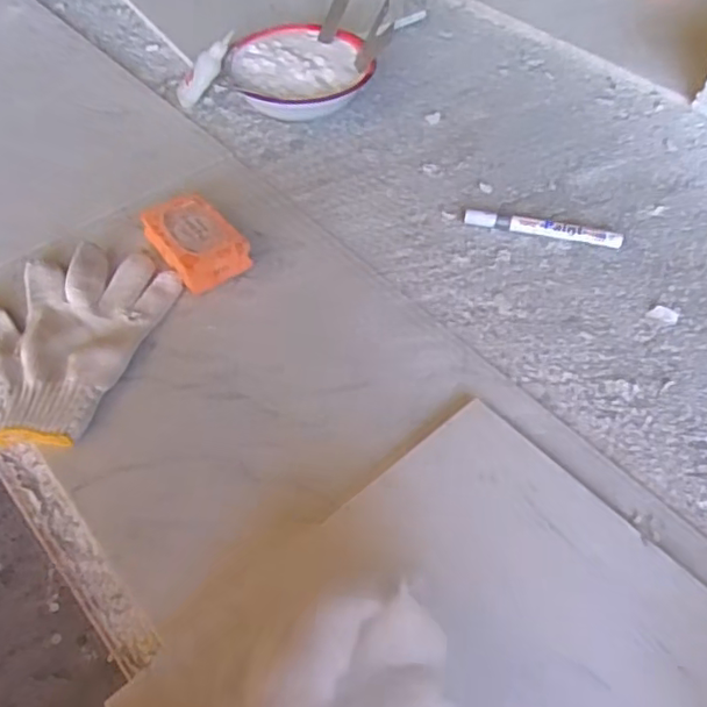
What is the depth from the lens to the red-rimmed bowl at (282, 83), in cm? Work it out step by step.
Edge pixels: (227, 68), (375, 68)
True size across the view ≈ 17.2 cm
Size in the image = 375 − 227 = 148 px
Focal length ≈ 680 px
Depth = focal length × true size ÷ size in the image = 680 × 17.2 ÷ 148 = 79.0 cm
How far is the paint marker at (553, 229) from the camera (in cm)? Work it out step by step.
Edge pixels: (462, 215), (623, 241)
True size across the view ≈ 15.2 cm
Size in the image = √((623 − 462)² + (241 − 215)²) = 163 px
Depth = focal length × true size ÷ size in the image = 680 × 15.2 ÷ 163 = 63.4 cm
